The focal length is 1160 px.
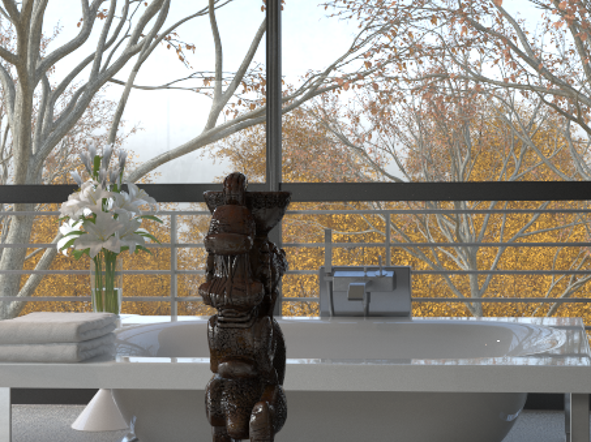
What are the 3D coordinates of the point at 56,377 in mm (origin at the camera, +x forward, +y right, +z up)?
(3857, -754, -497)

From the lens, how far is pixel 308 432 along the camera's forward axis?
13.0 ft

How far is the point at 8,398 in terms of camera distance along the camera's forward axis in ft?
12.8

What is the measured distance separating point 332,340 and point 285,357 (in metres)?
3.58

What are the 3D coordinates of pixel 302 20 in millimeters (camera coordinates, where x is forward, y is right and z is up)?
(7563, 43, 1313)

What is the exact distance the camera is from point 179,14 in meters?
7.93

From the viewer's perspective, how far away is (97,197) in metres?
5.28

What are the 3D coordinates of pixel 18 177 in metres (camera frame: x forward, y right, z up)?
(17.68, -4.03, 0.65)

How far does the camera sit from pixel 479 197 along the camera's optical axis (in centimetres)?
544

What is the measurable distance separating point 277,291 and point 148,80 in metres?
6.67

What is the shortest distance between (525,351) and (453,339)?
1.22 ft

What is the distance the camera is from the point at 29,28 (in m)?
18.5

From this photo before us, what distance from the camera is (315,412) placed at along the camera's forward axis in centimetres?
393

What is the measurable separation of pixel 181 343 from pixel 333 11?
10.9 ft

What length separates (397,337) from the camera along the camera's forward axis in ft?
15.6

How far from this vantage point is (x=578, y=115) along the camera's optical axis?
638 inches

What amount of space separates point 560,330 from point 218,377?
3314 mm
